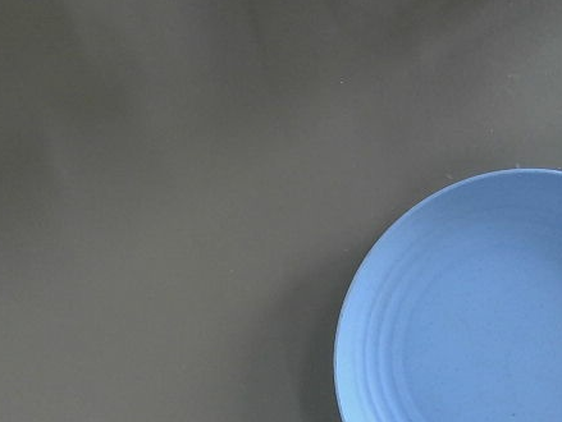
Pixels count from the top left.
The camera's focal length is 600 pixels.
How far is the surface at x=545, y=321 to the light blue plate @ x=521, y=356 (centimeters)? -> The distance separating the surface at x=545, y=321 and the light blue plate @ x=521, y=356 is roughly 2.6 cm.
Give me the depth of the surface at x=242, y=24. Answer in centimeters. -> The z-distance from the camera to the surface at x=242, y=24 is 36.5 cm.
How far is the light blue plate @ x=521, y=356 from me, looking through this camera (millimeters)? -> The distance from the camera to the light blue plate @ x=521, y=356 is 363 mm.
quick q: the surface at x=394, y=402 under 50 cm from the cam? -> yes
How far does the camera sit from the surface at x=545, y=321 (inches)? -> The depth of the surface at x=545, y=321 is 14.4 in.
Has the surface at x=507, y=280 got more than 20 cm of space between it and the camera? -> yes
